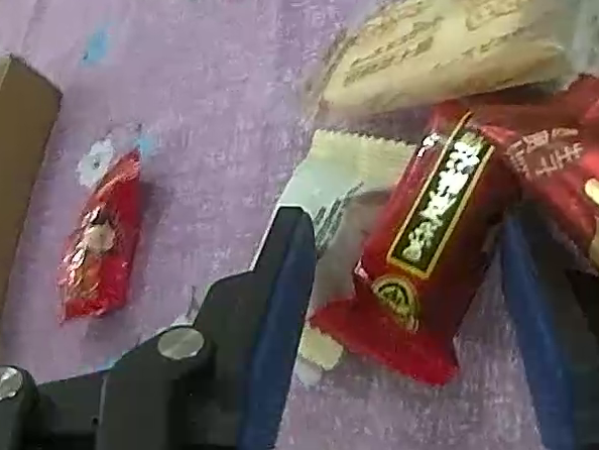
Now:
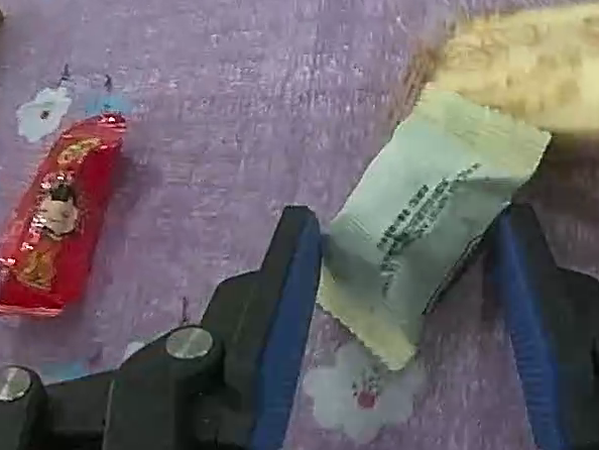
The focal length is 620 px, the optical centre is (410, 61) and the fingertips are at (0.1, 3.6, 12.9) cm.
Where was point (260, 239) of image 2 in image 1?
[245, 233]
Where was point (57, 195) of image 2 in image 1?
[96, 221]
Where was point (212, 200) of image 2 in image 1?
[208, 206]
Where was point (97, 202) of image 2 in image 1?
[132, 224]
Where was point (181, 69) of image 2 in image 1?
[187, 104]
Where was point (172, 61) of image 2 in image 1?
[181, 98]
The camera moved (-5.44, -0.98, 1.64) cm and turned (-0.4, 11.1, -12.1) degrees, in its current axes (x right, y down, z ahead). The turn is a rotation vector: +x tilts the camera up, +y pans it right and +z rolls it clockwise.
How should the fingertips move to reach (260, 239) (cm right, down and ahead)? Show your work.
Match in image 1: (245, 233)
Lens distortion: significant, but it mostly cancels in the depth
With the camera's turn undone = (245, 233) rotated by (0.4, -11.1, 12.1) degrees = (73, 187)
Parallax in x = 73 - 260 = -187 px
Pixels from centre = 73 - 410 = -337 px
Depth = (focal length * move right - pixels from centre * move ahead) / parallax = (620 * (-5.44) - (-337) * 1.64) / (-187) = (-3372.8 - (-552.68)) / (-187) = -2820.12 / (-187) = 15.1 cm
Right of the camera ≈ -3.8 cm
Down from the camera ≈ 4.6 cm
From the fingertips = (right, down, depth) - fingertips = (-3.8, 4.6, 15.1) - (0.1, 3.6, 12.9) = (-3.9, 1.0, 2.2) cm
Is that point where the fingertips would close? no
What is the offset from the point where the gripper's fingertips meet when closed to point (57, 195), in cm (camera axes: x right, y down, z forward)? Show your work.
Match in image 1: (96, 221)
Lens distortion: too large to triangulate
Depth by eye ≈ 14.4 cm
Right of the camera ≈ -9.4 cm
Down from the camera ≈ 3.6 cm
From the fingertips = (right, down, depth) - fingertips = (-9.4, 3.6, 14.4) - (0.1, 3.6, 12.9) = (-9.5, 0.0, 1.5) cm
Is that point where the fingertips would close? no
